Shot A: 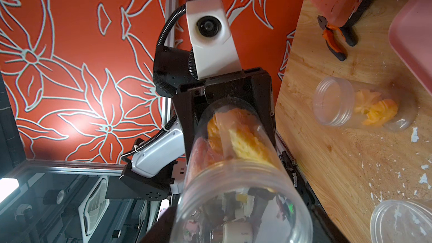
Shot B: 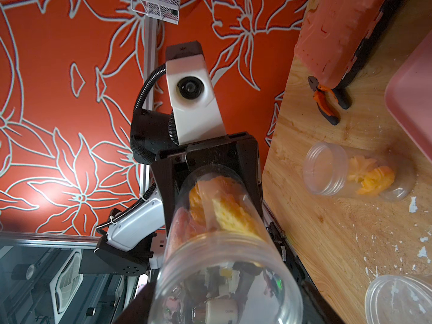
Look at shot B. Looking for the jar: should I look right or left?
Right
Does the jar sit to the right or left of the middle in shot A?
Right
